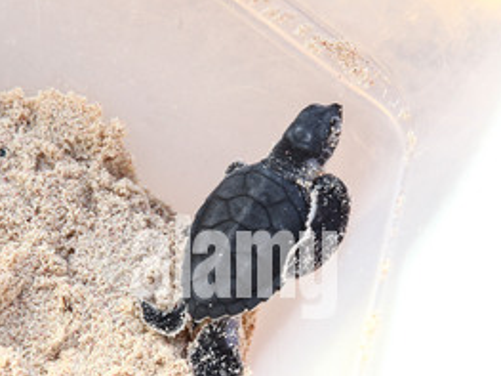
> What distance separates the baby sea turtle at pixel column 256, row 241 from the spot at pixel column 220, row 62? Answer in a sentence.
It comes to 7.2 cm.
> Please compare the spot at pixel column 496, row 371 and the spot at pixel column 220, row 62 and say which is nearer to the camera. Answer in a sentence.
The spot at pixel column 496, row 371 sits closer.
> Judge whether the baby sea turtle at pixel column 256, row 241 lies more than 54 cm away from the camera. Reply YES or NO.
NO
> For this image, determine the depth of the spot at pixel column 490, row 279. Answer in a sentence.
I'd say 30.7 cm.
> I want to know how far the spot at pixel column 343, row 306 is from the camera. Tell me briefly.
About 33.8 cm.
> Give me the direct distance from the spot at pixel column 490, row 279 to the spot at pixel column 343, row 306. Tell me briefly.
Roughly 4.6 cm.
